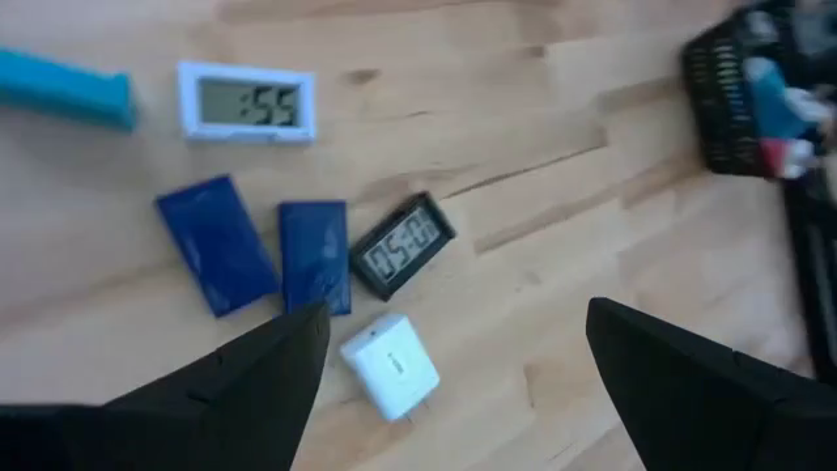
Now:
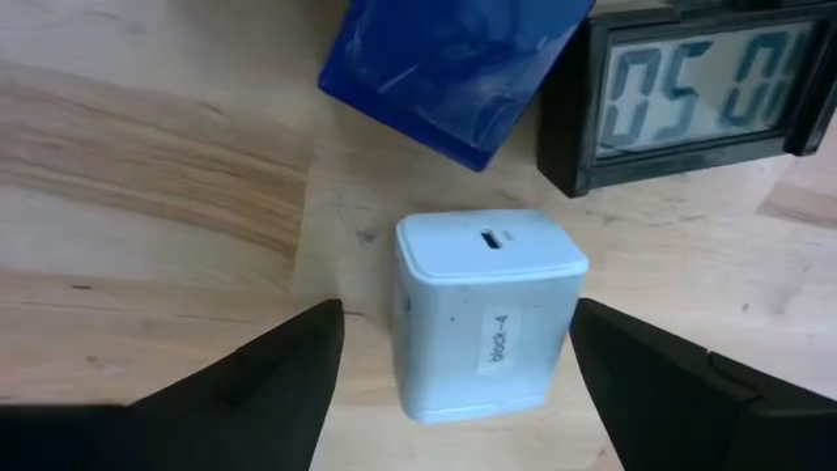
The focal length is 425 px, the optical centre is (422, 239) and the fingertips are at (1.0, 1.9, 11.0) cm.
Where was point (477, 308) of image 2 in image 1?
[377, 356]
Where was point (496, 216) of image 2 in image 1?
[372, 325]
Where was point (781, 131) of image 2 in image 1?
[442, 235]
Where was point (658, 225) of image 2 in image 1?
[442, 286]
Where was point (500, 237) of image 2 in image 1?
[375, 330]
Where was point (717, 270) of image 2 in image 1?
[486, 284]
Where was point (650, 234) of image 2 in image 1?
[441, 291]
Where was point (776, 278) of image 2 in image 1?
[517, 270]
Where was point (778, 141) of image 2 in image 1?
[444, 238]
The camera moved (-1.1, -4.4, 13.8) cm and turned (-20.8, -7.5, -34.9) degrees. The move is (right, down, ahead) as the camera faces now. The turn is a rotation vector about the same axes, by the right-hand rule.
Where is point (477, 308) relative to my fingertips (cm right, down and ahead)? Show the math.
Match in image 1: (377, 356)
Lens distortion: small
Without the rotation = (377, 356) rotated by (20.8, 7.5, 34.9) degrees = (419, 179)
Disparity in y = 179 - 308 = -129 px
Pixels from centre = 179 - 239 = -60 px
Depth = (focal length × move down - pixels from centre × move ahead) / disparity = (425 × (-4.4) - (-60) × 13.8) / (-129) = (-1870 - (-828)) / (-129) = -1042 / (-129) = 8.1 cm
Right of the camera = (x - centre x) × depth / focal length = (477 - 422) × 8.1 / 425 = 1.0 cm
Down from the camera = (y - centre y) × depth / focal length = (308 - 239) × 8.1 / 425 = 1.3 cm
Offset = (right, down, depth) - fingertips = (1.0, 1.3, 8.1) - (1.0, 1.9, 11.0) = (0.0, -0.6, -2.9) cm
Between the fingers? maybe
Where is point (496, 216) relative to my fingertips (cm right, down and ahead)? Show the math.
Match in image 1: (372, 325)
Lens distortion: small
Without the rotation = (372, 325) rotated by (20.8, 7.5, 34.9) degrees = (431, 151)
Disparity in x = 431 - 496 = -65 px
Pixels from centre = 431 - 422 = 9 px
Depth = (focal length × move right - pixels from centre × move ahead) / disparity = (425 × (-1.1) - 9 × 13.8) / (-65) = (-467.5 - 124.2) / (-65) = -591.7 / (-65) = 9.1 cm
Right of the camera = (x - centre x) × depth / focal length = (496 - 422) × 9.1 / 425 = 1.6 cm
Down from the camera = (y - centre y) × depth / focal length = (216 - 239) × 9.1 / 425 = -0.5 cm
Offset = (right, down, depth) - fingertips = (1.6, -0.5, 9.1) - (1.0, 1.9, 11.0) = (0.6, -2.4, -1.9) cm
Between the fingers? no
